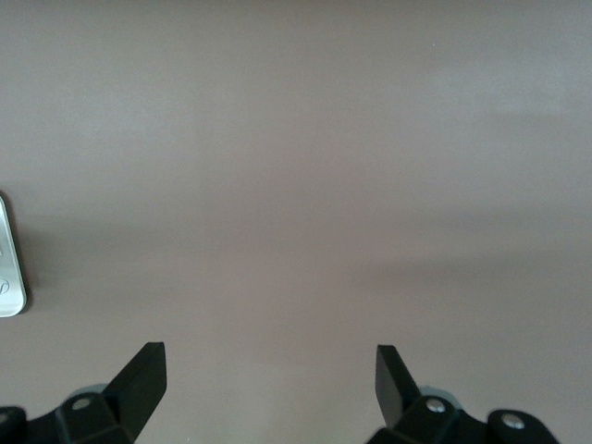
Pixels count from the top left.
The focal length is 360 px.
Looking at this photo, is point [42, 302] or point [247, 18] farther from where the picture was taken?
Point [42, 302].
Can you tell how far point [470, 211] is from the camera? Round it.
56 cm.
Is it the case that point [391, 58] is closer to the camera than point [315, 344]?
Yes.
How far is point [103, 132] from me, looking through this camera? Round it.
54 cm.
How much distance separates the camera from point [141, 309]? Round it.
60 cm.
